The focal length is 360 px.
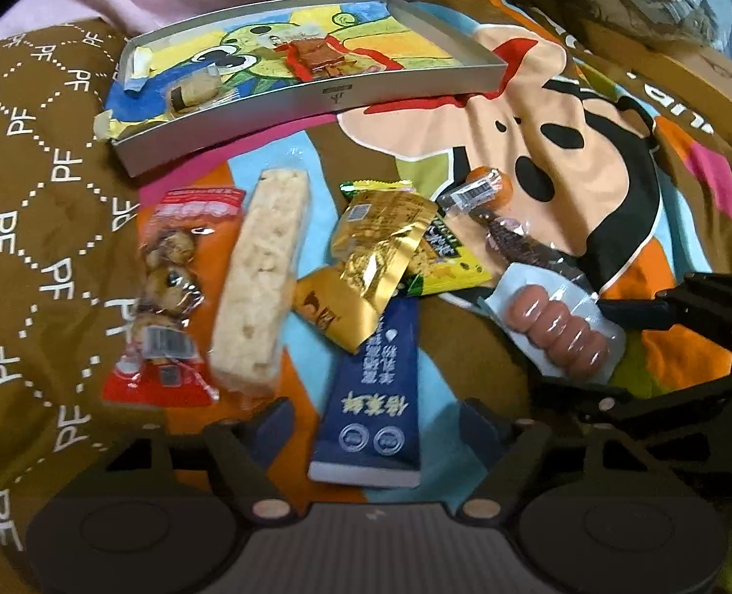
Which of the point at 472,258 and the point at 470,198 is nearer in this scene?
the point at 472,258

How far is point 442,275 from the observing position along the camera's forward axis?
0.19 meters

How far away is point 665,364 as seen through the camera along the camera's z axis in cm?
16.2

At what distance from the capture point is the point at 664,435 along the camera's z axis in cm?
8.4

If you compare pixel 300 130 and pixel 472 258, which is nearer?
pixel 472 258

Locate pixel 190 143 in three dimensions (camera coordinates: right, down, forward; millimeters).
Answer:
(-124, -110, 215)

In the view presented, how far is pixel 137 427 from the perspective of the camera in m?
0.13

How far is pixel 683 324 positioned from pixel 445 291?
138 mm

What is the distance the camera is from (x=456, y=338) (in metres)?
0.18

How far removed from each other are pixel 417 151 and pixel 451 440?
0.22 metres

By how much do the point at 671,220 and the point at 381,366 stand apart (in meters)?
0.26

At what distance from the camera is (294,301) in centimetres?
18.5

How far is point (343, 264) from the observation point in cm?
19.0

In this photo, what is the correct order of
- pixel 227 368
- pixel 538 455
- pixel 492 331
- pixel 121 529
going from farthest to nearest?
pixel 492 331
pixel 227 368
pixel 538 455
pixel 121 529

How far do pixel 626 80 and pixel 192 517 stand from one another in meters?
0.56

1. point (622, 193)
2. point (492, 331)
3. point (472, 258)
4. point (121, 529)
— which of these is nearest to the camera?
point (121, 529)

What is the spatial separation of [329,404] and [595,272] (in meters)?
0.19

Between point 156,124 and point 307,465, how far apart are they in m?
0.22

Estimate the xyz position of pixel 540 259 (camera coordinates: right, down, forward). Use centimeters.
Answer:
(11.0, -2.5, 20.8)

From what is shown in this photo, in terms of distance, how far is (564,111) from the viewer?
0.874 ft

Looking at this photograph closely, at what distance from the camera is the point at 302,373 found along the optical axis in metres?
0.17

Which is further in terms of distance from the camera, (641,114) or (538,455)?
(641,114)

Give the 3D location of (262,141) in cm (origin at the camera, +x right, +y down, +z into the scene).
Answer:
(-7.5, -11.2, 23.3)
